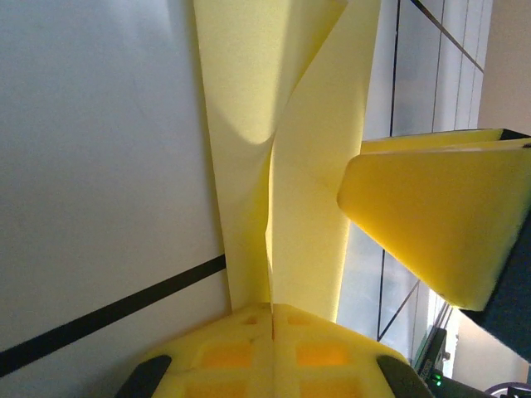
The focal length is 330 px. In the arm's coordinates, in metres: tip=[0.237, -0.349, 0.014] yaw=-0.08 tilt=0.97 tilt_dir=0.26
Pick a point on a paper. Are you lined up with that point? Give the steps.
Paper: at (260, 47)
Going straight down, the gripper lands at: (251, 313)
Gap right in the image ≈ 0.001 m
Gap up in the image ≈ 0.073 m
Image right, in the arm's axes = (cos(yaw), sin(yaw)) = (cos(-0.08), sin(-0.08)) = (0.997, -0.080)
Image up, in the arm's axes = (-sin(yaw), cos(yaw)) = (0.080, 0.997)
Move = gap right × image right + gap up × image up = 0.001 × (0.997, -0.080) + 0.073 × (0.080, 0.997) = (0.007, 0.073) m
New position = tip + move = (0.237, -0.349) + (0.007, 0.073) = (0.244, -0.276) m
Length of the move = √(0.007² + 0.073²) = 0.073 m
Lined up (within 0.02 m)? 0.073 ≥ 0.02, so no
